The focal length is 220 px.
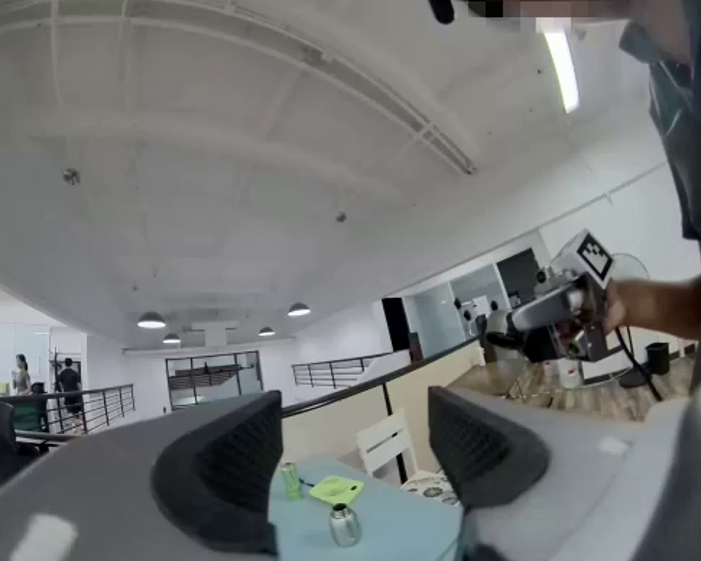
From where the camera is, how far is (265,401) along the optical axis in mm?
72

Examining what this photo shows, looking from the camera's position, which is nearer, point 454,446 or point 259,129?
point 454,446

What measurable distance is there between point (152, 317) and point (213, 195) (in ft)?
7.936

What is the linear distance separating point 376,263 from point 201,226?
3.328 meters

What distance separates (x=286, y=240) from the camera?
4.076 meters

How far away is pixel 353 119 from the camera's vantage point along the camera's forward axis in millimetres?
2209

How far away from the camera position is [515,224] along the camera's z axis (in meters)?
2.613

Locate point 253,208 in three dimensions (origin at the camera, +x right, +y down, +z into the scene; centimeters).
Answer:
(-149.7, -112.3, 314.2)

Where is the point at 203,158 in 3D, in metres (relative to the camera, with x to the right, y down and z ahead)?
(-1.748, -1.479, 2.122)

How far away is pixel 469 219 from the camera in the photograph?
315.4cm

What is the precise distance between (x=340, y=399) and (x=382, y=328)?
4094 mm

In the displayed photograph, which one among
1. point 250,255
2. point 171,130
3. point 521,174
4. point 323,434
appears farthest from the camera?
point 250,255

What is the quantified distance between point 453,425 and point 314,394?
261.26 inches

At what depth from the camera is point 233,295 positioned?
525.9 cm

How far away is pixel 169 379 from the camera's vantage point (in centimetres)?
484.5

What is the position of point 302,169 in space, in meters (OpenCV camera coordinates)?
(-0.619, -1.457, 2.661)

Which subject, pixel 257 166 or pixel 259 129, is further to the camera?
pixel 257 166

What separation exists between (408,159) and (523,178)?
1.699 m

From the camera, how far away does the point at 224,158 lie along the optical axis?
7.338ft

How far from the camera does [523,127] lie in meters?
2.284

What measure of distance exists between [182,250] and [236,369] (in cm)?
419.2

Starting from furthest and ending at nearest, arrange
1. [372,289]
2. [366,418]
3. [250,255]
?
[372,289], [250,255], [366,418]

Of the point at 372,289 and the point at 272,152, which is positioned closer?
the point at 272,152
